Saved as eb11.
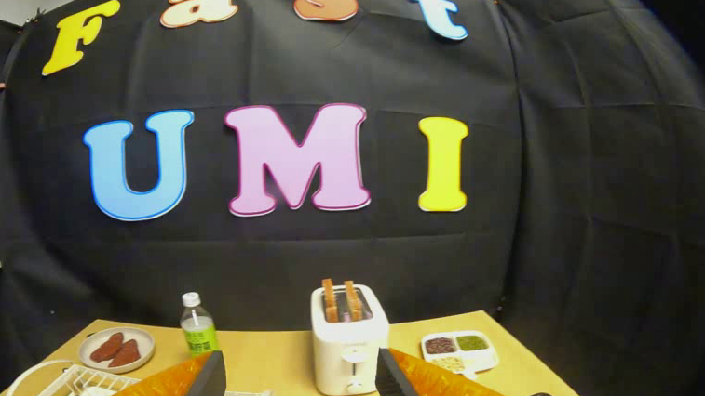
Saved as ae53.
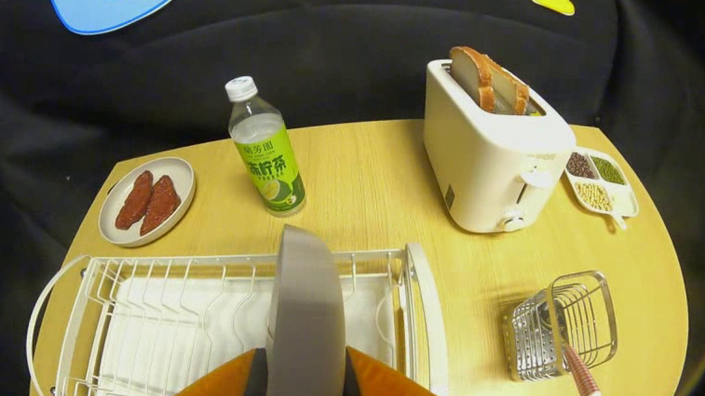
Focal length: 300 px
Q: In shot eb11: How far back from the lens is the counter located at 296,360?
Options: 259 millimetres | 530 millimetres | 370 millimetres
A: 530 millimetres
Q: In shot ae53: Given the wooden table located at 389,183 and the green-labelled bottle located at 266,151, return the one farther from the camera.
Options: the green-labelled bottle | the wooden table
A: the wooden table
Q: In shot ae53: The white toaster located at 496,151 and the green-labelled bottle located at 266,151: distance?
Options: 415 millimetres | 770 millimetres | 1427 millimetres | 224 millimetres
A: 224 millimetres
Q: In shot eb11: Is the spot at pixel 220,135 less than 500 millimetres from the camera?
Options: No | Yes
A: No
